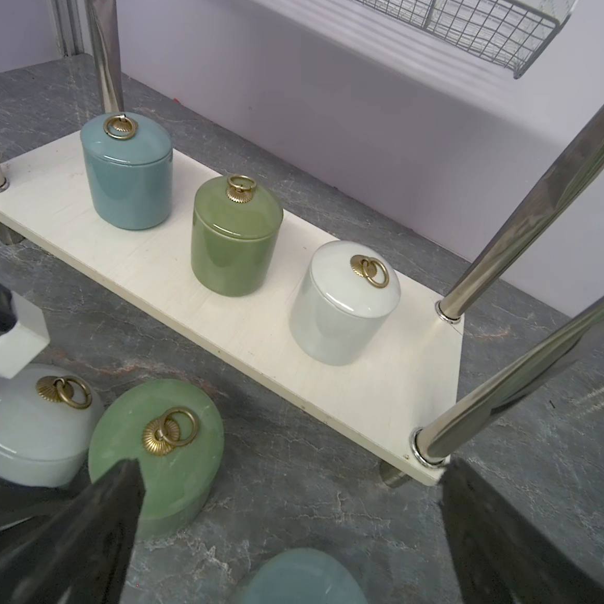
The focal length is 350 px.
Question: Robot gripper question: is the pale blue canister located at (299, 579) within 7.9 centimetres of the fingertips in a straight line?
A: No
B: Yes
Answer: A

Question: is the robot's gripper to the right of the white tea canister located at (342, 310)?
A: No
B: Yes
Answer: A

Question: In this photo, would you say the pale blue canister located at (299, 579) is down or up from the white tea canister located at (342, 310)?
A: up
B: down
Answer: B

